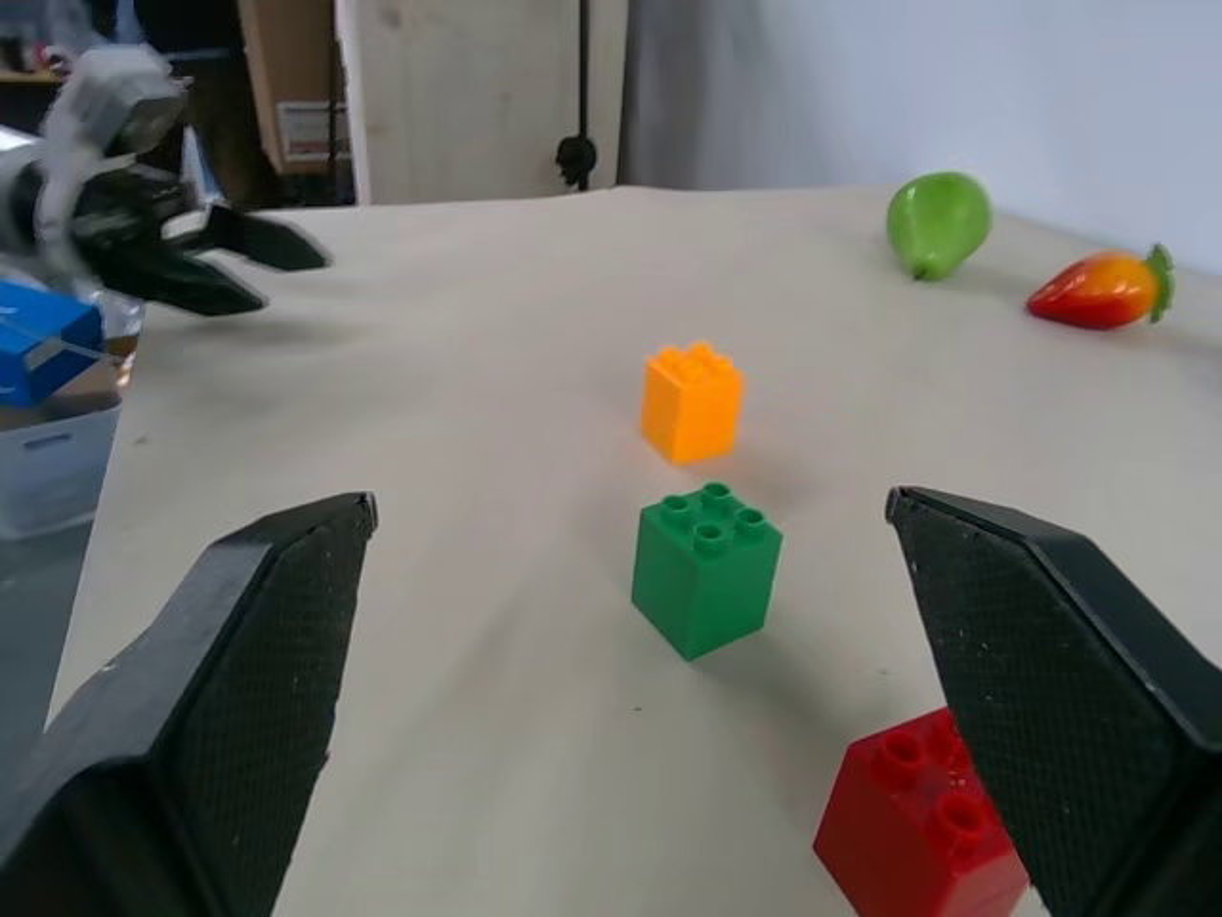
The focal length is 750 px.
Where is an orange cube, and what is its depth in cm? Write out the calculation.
Pixel: (694, 390)
Edge pixels: (687, 460), (698, 342)
Size in the image = √((698 − 687)² + (460 − 342)²) = 119 px
Actual size ≈ 5.2 cm
Distance = focal length × actual size ÷ size in the image = 750 × 5.2 ÷ 119 = 32.8 cm
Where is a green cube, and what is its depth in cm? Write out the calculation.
Pixel: (707, 549)
Edge pixels: (637, 563), (771, 578)
Size in the image = √((771 − 637)² + (578 − 563)²) = 135 px
Actual size ≈ 4.2 cm
Distance = focal length × actual size ÷ size in the image = 750 × 4.2 ÷ 135 = 23.3 cm
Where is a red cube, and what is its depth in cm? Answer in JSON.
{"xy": [913, 841], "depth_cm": 14.8}
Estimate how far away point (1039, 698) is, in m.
0.07
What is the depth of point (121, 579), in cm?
25.6
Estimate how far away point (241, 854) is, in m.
0.06
